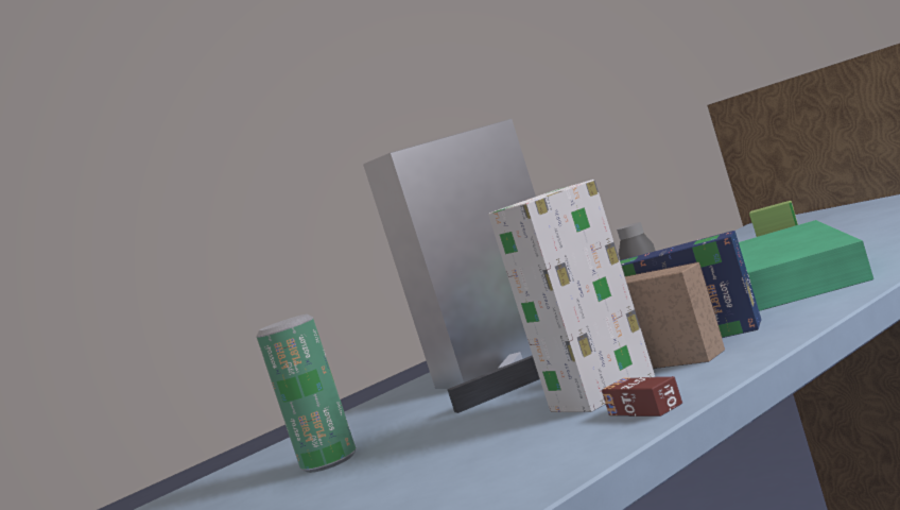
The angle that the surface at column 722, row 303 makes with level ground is 90 degrees.
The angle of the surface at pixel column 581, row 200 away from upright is 0 degrees.
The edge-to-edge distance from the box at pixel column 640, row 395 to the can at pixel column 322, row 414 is 25.0 centimetres.
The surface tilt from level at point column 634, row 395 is 89 degrees.
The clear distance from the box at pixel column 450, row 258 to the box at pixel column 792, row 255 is 18.4 centimetres.
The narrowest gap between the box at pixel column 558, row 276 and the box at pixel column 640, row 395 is 2.7 centimetres.
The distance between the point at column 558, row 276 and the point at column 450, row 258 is 26.5 centimetres.
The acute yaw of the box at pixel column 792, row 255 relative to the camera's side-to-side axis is 80 degrees.
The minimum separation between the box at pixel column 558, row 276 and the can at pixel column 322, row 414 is 18.7 centimetres.
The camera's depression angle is 4 degrees.
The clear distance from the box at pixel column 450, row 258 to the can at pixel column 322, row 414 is 16.0 centimetres.
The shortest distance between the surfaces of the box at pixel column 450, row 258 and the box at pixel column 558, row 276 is 20.0 centimetres.
